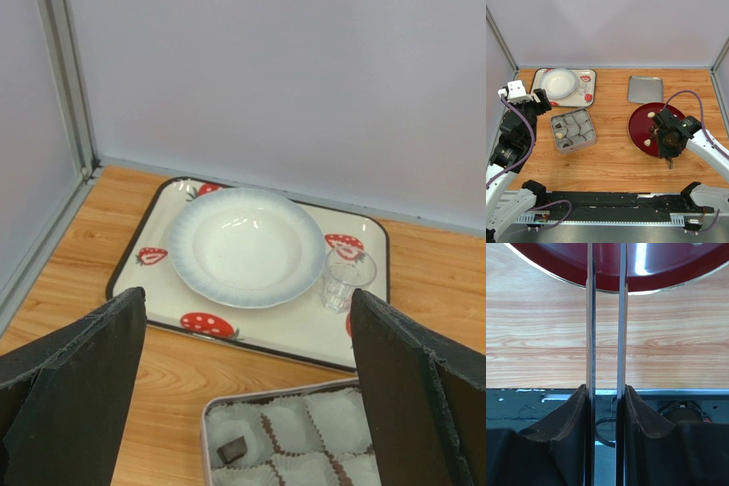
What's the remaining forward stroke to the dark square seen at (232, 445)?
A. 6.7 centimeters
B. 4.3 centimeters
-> B
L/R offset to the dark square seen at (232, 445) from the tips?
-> Left: 1.7 centimeters
